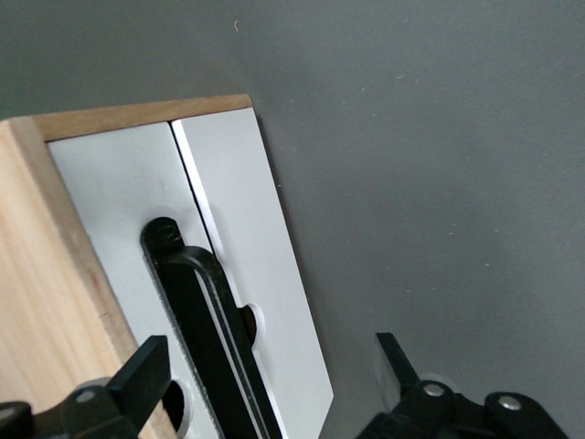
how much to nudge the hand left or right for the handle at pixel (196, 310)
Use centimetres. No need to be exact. Probably 5 cm left.
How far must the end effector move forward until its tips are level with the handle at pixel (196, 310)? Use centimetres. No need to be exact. 5 cm from the fingertips.
